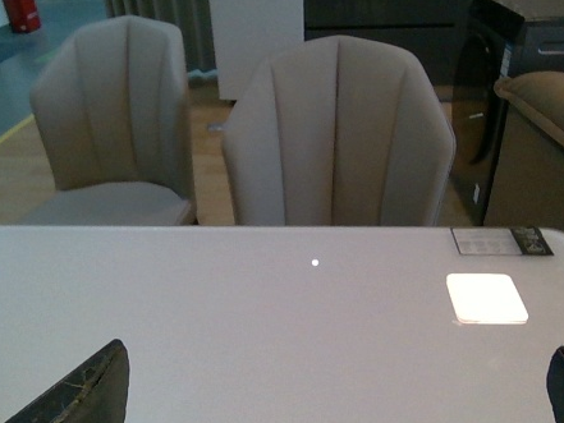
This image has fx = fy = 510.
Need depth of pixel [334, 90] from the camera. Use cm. 104.8 cm
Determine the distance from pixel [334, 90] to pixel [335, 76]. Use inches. 1.1 in
